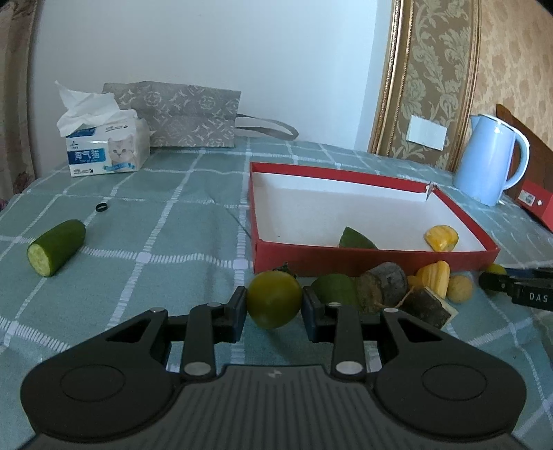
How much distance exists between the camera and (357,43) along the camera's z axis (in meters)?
0.650

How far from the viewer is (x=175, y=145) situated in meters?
0.455

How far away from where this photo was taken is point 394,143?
2.475ft

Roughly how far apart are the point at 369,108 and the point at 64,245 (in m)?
0.844

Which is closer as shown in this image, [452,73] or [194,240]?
[194,240]

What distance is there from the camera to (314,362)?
5.83 inches

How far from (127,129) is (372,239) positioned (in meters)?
0.378

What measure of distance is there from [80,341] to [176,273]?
0.099 meters

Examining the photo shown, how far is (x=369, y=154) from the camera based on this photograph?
67.3 centimetres

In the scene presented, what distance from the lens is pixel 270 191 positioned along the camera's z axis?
351 mm

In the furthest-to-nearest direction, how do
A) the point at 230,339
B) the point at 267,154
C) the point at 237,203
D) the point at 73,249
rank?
the point at 267,154
the point at 237,203
the point at 73,249
the point at 230,339

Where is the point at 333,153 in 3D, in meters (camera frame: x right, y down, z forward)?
(0.143, -0.187, 0.598)

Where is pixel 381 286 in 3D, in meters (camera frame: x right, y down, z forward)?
(0.078, 0.041, 0.176)

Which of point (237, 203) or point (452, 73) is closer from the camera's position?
point (237, 203)

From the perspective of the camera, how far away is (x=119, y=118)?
0.328 metres

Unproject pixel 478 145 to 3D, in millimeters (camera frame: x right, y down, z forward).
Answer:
(542, -225, 503)

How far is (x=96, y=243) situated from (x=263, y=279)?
7.29 inches

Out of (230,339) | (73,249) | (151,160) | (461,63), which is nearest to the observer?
(230,339)

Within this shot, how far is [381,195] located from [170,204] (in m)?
0.314

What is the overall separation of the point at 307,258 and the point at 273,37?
2.438 feet

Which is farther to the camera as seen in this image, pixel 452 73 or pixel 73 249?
pixel 452 73

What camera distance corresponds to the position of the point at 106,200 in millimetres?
281

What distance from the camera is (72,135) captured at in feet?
0.981
